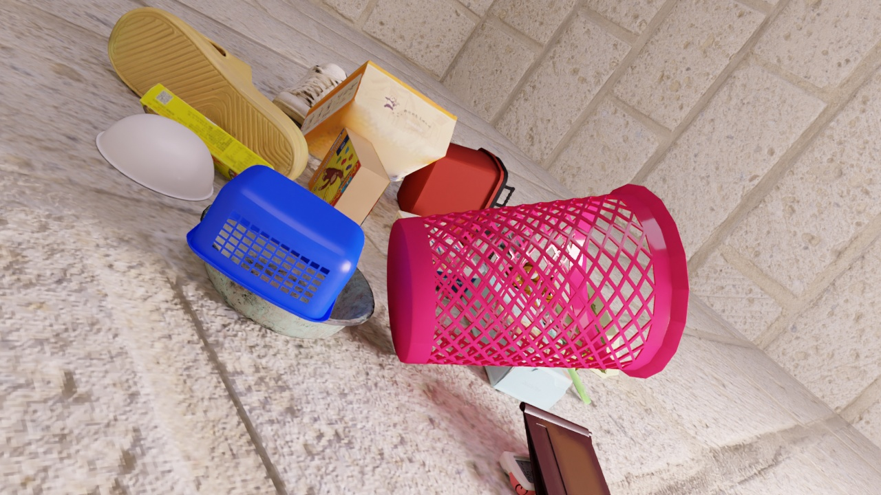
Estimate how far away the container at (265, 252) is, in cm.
46.4
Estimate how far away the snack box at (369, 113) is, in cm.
87.1
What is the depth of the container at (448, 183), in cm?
99.1
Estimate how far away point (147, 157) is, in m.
0.569
